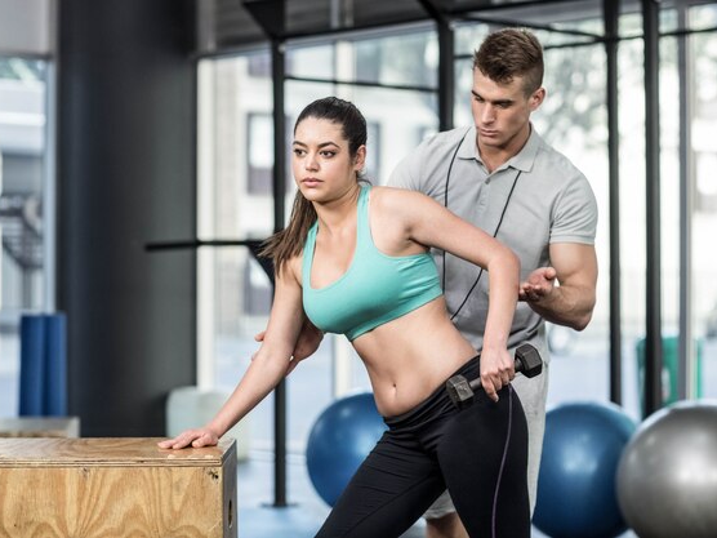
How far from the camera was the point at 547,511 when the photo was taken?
752cm

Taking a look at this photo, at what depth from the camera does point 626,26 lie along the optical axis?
33.9 feet

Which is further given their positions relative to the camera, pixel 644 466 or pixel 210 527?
pixel 644 466

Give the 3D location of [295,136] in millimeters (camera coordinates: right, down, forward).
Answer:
(-119, -254, 3864)

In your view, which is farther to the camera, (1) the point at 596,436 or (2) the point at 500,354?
(1) the point at 596,436

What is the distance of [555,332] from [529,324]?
660cm

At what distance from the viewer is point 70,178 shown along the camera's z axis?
11.3 meters

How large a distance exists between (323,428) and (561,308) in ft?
14.5

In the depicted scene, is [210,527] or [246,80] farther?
[246,80]

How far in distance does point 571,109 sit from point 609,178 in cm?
241

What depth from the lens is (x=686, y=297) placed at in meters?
9.82

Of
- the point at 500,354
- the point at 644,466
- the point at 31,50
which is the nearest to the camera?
the point at 500,354

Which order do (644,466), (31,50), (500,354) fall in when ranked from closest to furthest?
(500,354), (644,466), (31,50)

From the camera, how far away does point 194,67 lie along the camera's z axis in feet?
39.7

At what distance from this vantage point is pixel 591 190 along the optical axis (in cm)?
429

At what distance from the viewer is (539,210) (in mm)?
4252

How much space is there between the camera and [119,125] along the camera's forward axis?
1125 cm

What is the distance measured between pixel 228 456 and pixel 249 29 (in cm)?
809

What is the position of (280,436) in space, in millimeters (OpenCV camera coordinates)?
(-356, 766, 9243)

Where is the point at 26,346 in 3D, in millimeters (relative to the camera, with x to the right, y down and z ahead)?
(-1550, 361, 9448)

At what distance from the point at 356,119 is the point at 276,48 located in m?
5.34

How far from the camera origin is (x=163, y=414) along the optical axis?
11.8 metres

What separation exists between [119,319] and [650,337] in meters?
4.15
